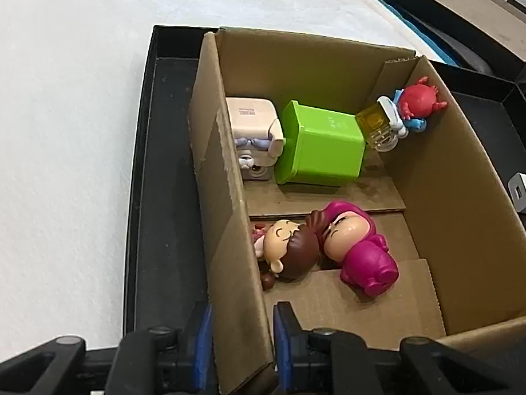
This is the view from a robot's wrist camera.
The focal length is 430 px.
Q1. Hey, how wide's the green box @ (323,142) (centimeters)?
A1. Somewhere near 5.4cm.

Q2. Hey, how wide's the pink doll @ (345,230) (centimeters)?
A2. Somewhere near 3.1cm.

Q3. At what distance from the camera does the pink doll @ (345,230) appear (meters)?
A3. Around 0.248m.

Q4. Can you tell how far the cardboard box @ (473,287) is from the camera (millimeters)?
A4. Roughly 234mm.

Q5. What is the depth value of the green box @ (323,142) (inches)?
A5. It's about 10.6in away.

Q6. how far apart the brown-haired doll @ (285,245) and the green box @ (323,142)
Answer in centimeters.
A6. Roughly 7.6cm.

